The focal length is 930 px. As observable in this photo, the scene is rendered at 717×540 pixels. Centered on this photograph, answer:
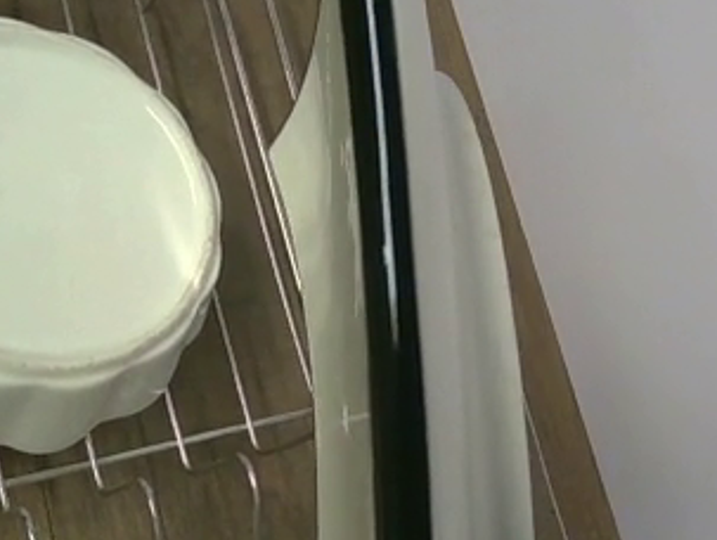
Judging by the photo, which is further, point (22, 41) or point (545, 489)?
point (545, 489)

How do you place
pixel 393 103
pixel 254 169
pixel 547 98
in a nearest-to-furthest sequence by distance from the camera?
pixel 393 103, pixel 254 169, pixel 547 98

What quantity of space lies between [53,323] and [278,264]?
15.3 cm

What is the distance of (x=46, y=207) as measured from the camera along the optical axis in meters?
0.284

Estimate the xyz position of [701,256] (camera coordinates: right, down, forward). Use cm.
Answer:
(16.9, -0.6, 43.9)

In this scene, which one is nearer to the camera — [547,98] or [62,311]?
[62,311]

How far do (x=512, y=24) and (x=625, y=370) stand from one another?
0.204 meters

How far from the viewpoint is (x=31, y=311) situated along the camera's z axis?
0.271 m

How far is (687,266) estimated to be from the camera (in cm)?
44.5

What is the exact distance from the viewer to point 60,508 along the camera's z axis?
12.96 inches

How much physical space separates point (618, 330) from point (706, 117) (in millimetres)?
121

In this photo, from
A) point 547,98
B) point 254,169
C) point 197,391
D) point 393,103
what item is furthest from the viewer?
point 547,98

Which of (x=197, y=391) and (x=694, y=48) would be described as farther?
(x=694, y=48)

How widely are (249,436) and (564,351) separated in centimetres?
20.8

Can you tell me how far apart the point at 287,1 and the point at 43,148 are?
21.5cm

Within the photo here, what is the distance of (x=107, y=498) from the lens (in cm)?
33.9

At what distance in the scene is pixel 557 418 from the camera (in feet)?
1.610

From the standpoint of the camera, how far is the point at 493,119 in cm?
53.7

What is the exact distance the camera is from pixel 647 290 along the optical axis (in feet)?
1.525

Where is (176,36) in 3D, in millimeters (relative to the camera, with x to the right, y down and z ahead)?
(-80, -103, 424)

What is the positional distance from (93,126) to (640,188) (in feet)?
0.915

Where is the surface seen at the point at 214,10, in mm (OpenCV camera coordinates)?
(-66, -120, 443)

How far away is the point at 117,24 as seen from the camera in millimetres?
407
